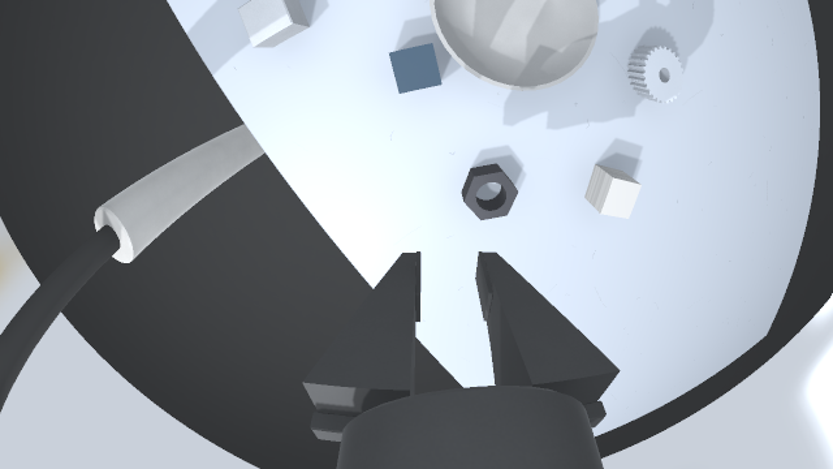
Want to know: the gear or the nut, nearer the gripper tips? The nut
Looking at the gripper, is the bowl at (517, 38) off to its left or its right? Right
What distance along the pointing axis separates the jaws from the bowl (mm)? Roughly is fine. 118 mm
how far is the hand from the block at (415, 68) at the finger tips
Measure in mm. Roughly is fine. 128 mm
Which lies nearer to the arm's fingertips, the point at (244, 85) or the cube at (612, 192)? The cube at (612, 192)
